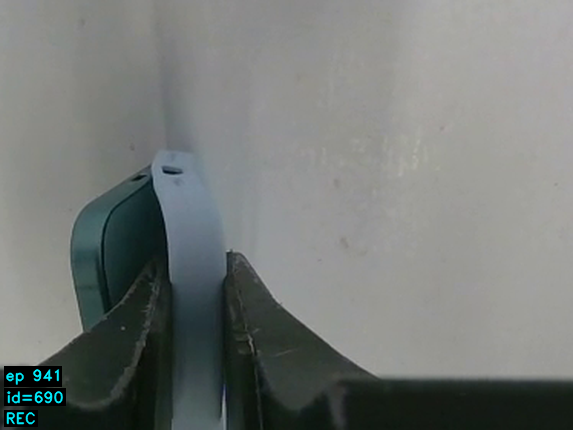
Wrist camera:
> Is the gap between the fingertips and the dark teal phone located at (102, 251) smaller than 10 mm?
no
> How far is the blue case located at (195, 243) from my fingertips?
10 mm
